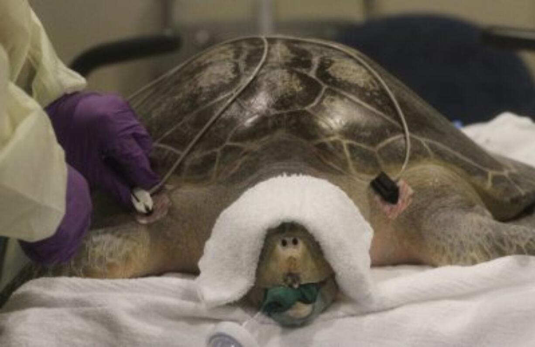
In this image, is the black curved bar at (125, 52) narrower than 0.09 metres? Answer yes or no.
yes
Please estimate the real-world length of the black sensor clip, taking its longest visible dimension.
roughly 0.04 metres
the white towel at (276, 211), width
roughly 0.18 metres
Width of the purple glove at (103, 142) please.
roughly 0.10 metres
The pink tape on skin at (400, 201) width?
roughly 0.05 metres
